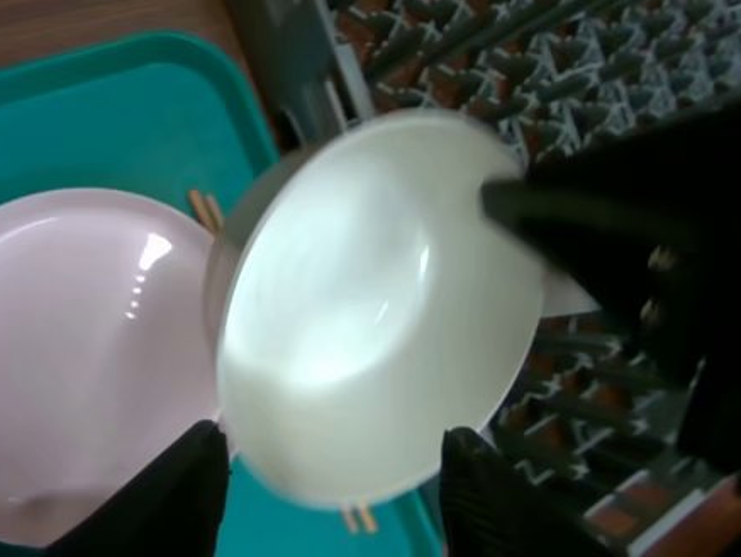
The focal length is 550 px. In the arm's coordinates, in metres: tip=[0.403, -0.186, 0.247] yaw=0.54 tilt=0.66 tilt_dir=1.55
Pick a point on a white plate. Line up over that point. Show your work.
White plate: at (46, 367)
Where the gripper would land: (173, 342)
Gap right in the image ≈ -0.067 m
Gap up in the image ≈ -0.012 m
Image right, in the arm's axes = (cos(yaw), sin(yaw)) = (cos(0.54), sin(0.54)) = (0.858, 0.514)
Image up, in the arm's axes = (-sin(yaw), cos(yaw)) = (-0.514, 0.858)
Move = gap right * image right + gap up * image up = -0.067 * (0.858, 0.514) + (-0.012) * (-0.514, 0.858) = (-0.051, -0.045) m
Target = tip + move = (0.403, -0.186) + (-0.051, -0.045) = (0.352, -0.231) m
Length of the move = sqrt((-0.051)^2 + (-0.045)^2) = 0.068 m
Already lined up (within 0.02 m)? 0.068 >= 0.02, so no
